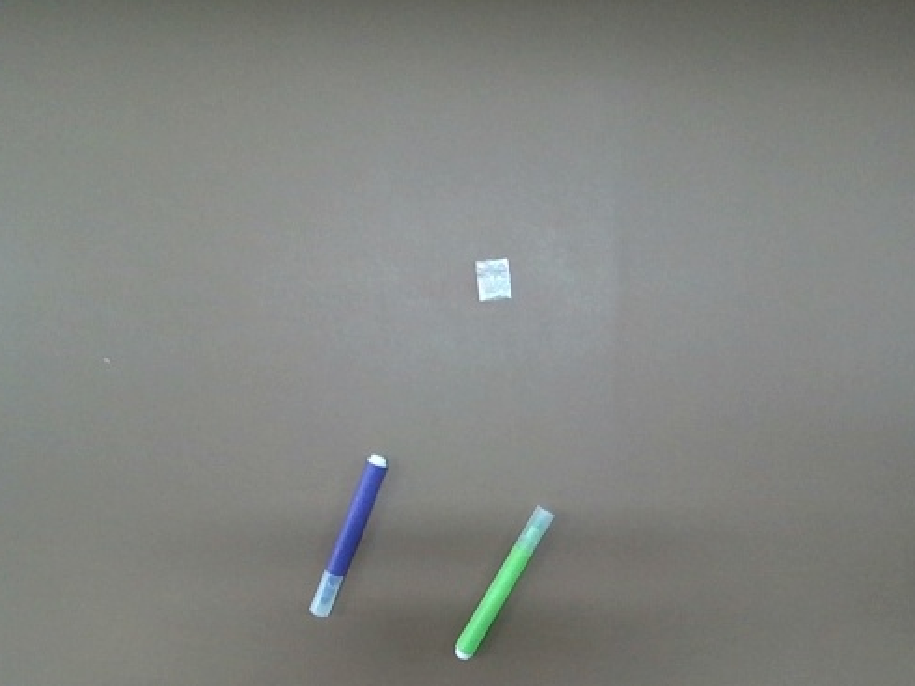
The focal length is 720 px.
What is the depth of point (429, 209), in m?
0.53
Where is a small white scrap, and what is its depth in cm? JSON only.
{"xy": [491, 280], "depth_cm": 53.4}
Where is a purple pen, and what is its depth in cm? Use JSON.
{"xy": [347, 535], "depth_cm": 54.9}
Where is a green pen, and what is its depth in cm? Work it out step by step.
Position in the image: (504, 584)
Opposite edges: (459, 658), (548, 510)
Size in the image = sqrt((548 - 459)^2 + (658 - 510)^2) = 173 px
Physical size: about 13.3 cm
Distance = focal length * physical size / size in the image = 720 * 13.3 / 173 = 55.4 cm
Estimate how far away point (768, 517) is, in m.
0.54
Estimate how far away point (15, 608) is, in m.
0.57
